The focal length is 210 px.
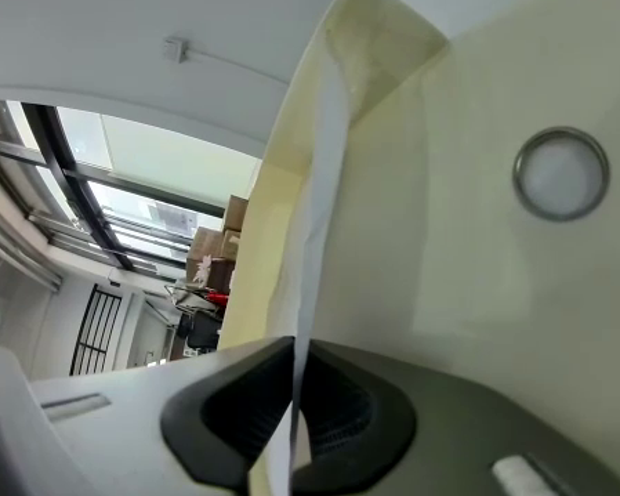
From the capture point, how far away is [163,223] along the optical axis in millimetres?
2000

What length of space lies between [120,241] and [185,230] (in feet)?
4.660

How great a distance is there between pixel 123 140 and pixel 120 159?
24.5cm

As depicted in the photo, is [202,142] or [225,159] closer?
[202,142]

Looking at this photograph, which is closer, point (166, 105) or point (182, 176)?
point (166, 105)

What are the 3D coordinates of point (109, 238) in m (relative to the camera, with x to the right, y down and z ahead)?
(-2.862, -0.104, 2.237)

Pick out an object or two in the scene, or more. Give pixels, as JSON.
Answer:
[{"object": "tray", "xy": [403, 68]}, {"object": "paper", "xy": [315, 212]}]

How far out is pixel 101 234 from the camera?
2.083 meters

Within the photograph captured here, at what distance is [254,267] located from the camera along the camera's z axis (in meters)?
0.211

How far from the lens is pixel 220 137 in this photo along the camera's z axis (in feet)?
2.707

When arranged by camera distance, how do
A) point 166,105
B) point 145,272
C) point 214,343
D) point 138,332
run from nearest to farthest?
point 166,105, point 214,343, point 145,272, point 138,332

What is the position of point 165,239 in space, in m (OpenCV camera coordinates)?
(-1.783, -0.087, 2.223)

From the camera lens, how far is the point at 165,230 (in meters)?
2.128

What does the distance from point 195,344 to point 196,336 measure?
4.43 inches

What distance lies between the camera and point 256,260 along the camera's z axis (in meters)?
0.212

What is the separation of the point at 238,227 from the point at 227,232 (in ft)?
0.265

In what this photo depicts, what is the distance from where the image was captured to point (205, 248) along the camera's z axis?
1.094 m

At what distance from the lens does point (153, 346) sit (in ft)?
15.475
